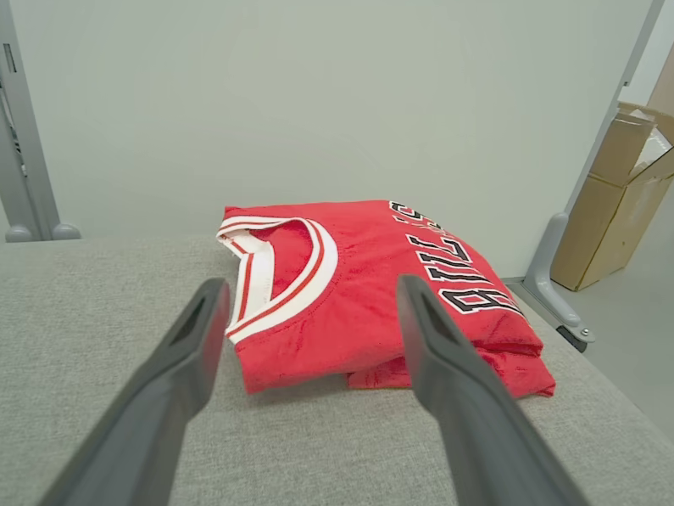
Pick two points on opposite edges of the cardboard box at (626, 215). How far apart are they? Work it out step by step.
Actual size ≈ 43.2 cm
Edge pixels: (595, 281), (673, 117)
Size in the image = √((673 - 595)² + (281 - 117)²) = 182 px
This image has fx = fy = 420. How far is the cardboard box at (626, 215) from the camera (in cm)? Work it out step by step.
Distance from the camera = focal length × actual size / size in the image = 420 × 43.2 / 182 = 99.7 cm
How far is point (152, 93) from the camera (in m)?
0.600
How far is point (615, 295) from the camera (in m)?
1.150
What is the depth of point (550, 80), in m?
0.716
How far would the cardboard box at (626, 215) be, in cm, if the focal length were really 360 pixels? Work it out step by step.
Distance from the camera = focal length × actual size / size in the image = 360 × 43.2 / 182 = 85.5 cm
